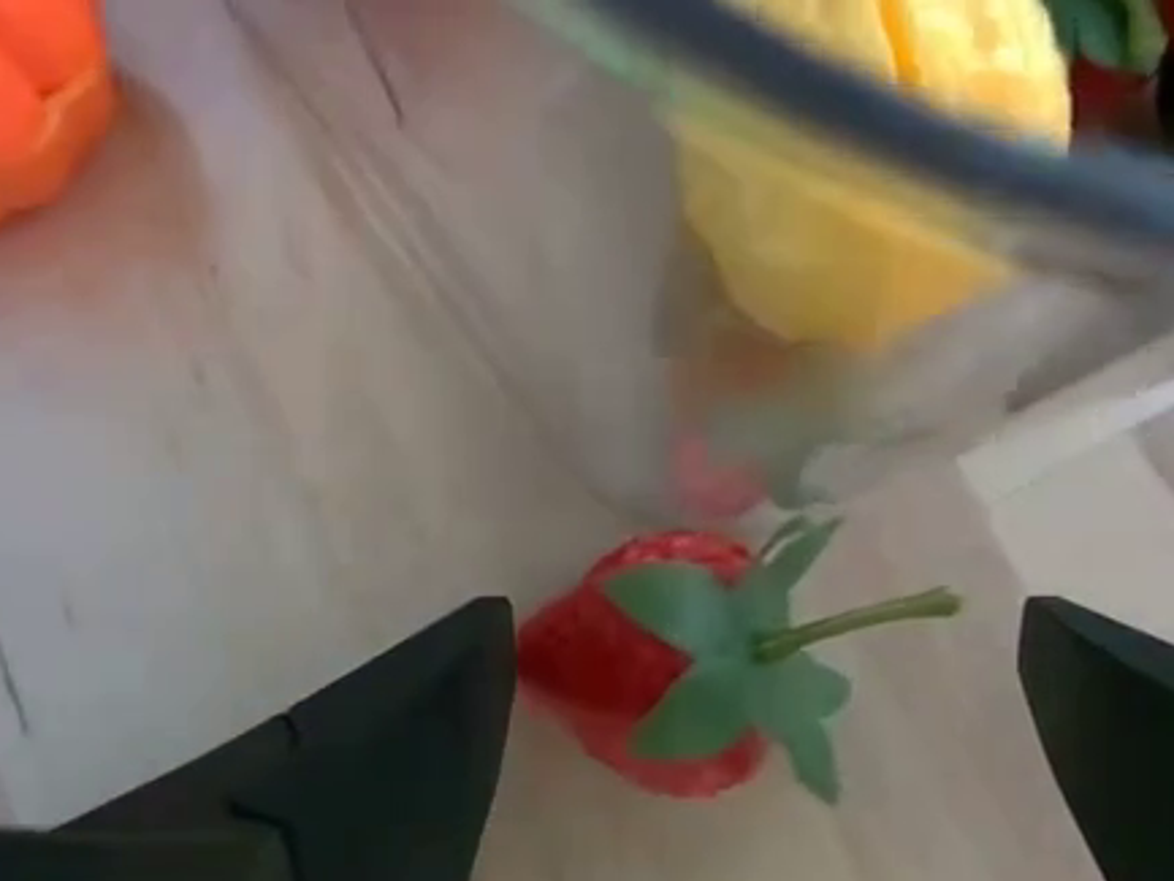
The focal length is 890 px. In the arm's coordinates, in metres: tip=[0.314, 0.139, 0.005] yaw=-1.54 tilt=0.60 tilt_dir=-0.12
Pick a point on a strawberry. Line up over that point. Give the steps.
Strawberry: at (654, 668)
Spot straight below the gripper: (796, 638)
Error right in the picture ~ -0.017 m
Error up in the picture ~ -0.004 m
Picture right, in the arm's axes = (cos(yaw), sin(yaw)) = (cos(-1.54), sin(-1.54)) = (0.031, -1.000)
Picture up, in the arm's axes = (-sin(yaw), cos(yaw)) = (1.000, 0.031)
Move = error right * picture right + error up * picture up = -0.017 * (0.031, -1.000) + (-0.004) * (1.000, 0.031) = (-0.005, 0.017) m
New position = tip + move = (0.314, 0.139) + (-0.005, 0.017) = (0.309, 0.156) m
Distance to move = sqrt((-0.005)**2 + 0.017**2) = 0.018 m
Lined up before the move (within 0.02 m)? 0.018 < 0.02, so yes
